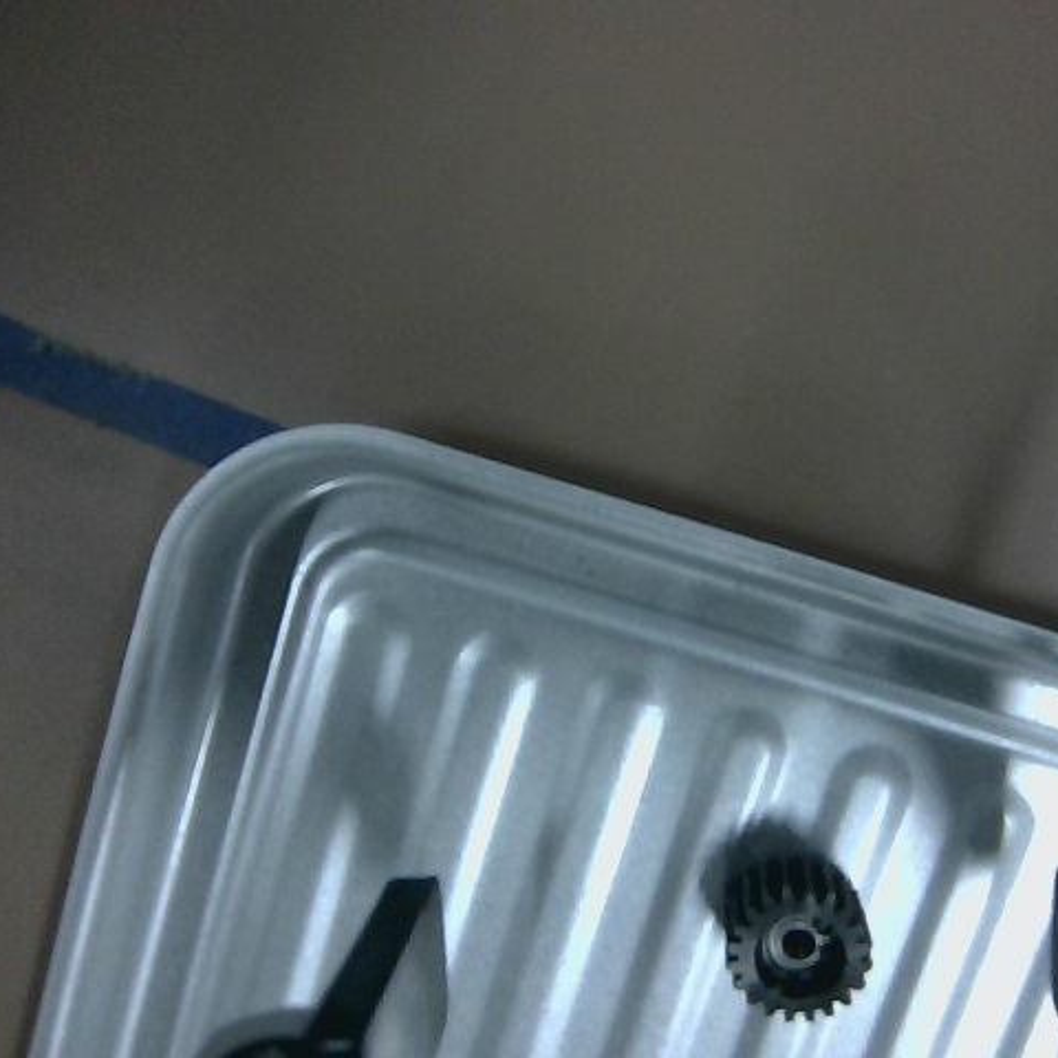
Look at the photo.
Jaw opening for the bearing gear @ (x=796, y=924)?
20 millimeters.
